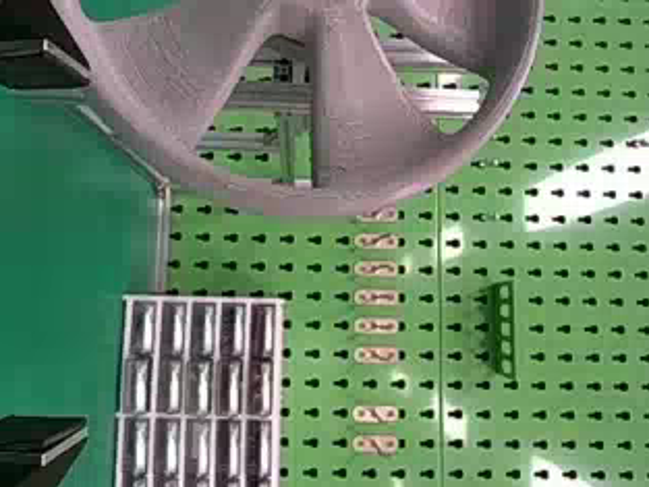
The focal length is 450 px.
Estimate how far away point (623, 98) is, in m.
0.840
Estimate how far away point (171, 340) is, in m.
0.615
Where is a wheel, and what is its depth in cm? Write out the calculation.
Pixel: (168, 56)
Edges: (94, 107), (511, 107)
Span in pixels = 511 - 94 = 417 px
Actual span: about 22.6 cm
Distance = focal length * actual span / span in pixels = 450 * 22.6 / 417 = 24.4 cm
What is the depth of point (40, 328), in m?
0.432
